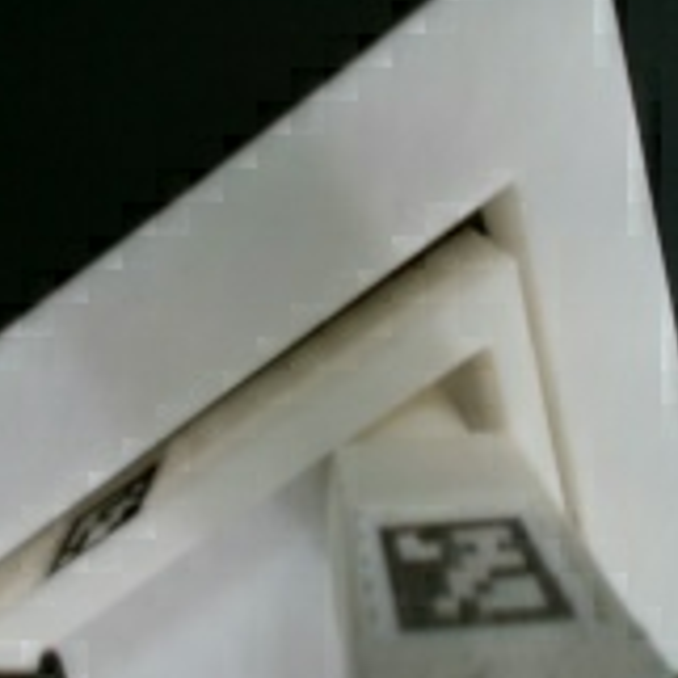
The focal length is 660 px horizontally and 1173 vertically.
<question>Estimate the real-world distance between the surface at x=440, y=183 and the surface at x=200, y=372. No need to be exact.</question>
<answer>4 cm</answer>
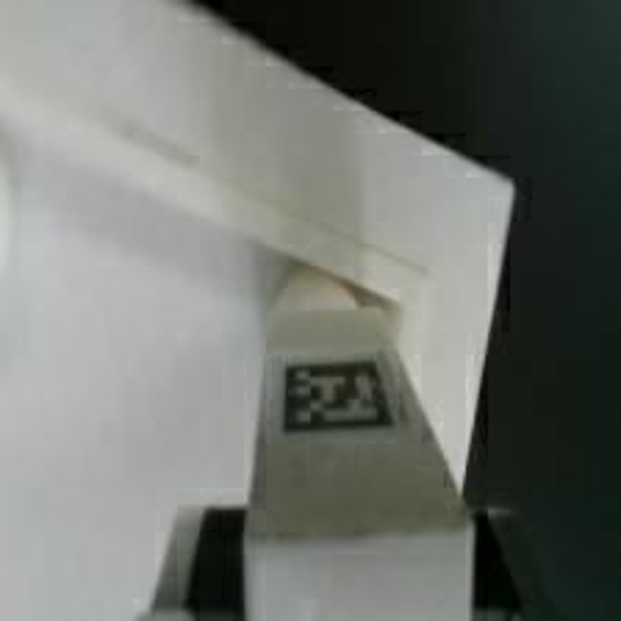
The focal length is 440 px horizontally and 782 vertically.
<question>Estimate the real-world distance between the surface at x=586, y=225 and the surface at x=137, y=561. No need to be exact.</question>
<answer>17 cm</answer>
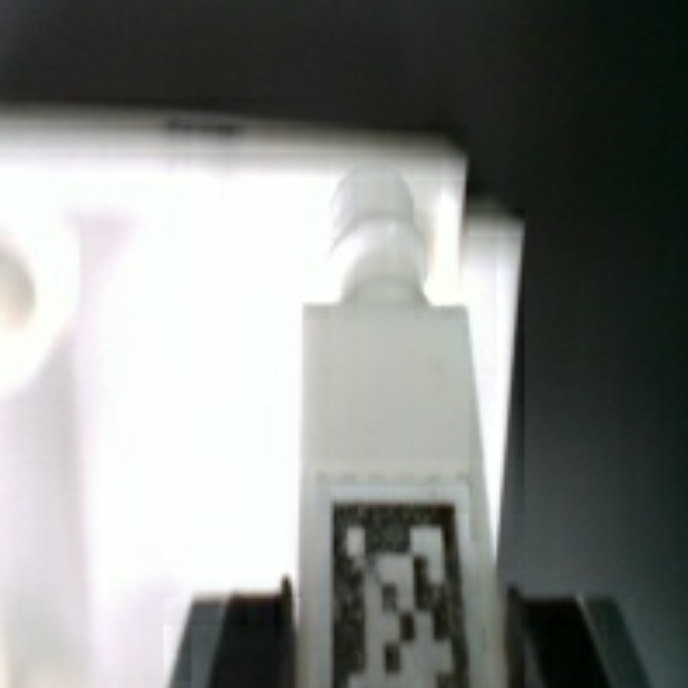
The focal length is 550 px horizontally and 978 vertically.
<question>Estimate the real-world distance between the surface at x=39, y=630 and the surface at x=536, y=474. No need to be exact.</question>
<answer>20 cm</answer>
